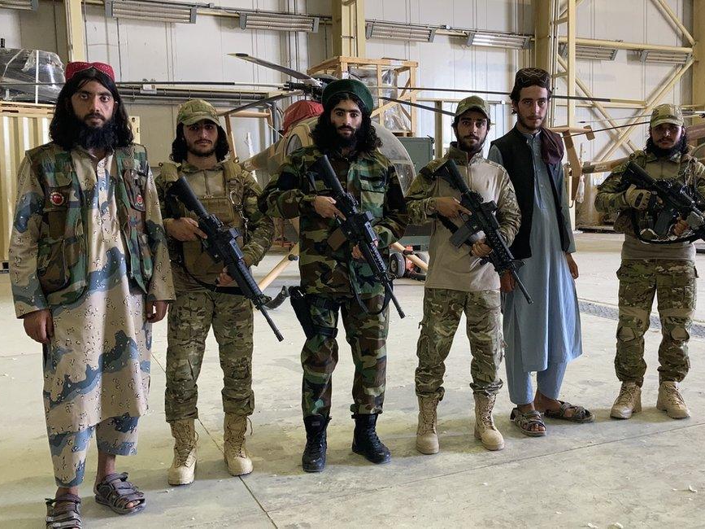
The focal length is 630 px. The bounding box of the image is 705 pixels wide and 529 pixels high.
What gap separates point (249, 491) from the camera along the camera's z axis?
8.67 ft

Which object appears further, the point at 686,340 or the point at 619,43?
the point at 619,43

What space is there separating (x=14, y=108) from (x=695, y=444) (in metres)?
10.3

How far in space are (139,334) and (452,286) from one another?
4.60 ft

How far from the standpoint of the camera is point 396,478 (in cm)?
273

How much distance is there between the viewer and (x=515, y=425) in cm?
334

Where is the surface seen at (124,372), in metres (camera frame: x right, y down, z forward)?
(-0.87, 0.41, 2.42)

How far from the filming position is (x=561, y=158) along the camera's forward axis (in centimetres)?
318

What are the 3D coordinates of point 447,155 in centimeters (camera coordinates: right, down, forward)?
(46, -53, 307)

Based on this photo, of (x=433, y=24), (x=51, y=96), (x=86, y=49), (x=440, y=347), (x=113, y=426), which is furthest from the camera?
(x=433, y=24)

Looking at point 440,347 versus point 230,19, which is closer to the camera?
point 440,347

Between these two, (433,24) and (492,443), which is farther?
(433,24)

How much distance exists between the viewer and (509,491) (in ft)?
8.45

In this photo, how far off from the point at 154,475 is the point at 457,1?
47.7ft

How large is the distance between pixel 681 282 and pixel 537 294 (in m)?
0.82

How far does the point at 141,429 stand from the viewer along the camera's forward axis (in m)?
3.41

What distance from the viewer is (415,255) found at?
827cm

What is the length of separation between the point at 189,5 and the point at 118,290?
11682 mm

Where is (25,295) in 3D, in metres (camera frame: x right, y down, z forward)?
(-1.15, 0.11, 2.23)

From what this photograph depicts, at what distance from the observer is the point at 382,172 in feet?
9.33

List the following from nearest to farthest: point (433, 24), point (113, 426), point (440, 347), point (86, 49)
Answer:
point (113, 426), point (440, 347), point (86, 49), point (433, 24)

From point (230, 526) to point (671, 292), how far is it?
2506 millimetres

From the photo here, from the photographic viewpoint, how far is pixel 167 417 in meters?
2.72
